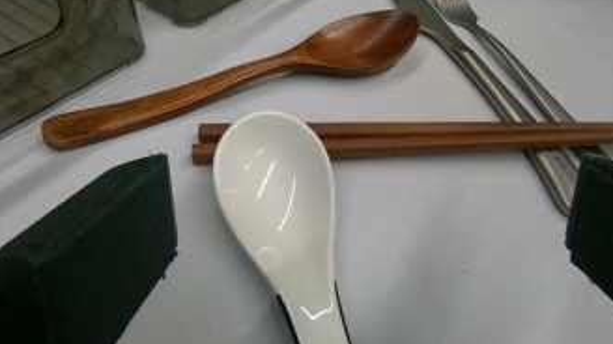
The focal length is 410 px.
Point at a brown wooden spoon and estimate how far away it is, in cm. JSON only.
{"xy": [359, 43], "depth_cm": 21.2}
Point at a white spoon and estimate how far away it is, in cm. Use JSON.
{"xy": [271, 167], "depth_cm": 15.2}
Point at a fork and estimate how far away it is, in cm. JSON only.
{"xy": [456, 10], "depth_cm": 26.5}
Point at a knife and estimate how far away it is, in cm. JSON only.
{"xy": [555, 169], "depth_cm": 17.9}
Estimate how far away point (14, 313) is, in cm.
5.2
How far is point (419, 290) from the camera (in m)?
0.142
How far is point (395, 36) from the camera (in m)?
0.216
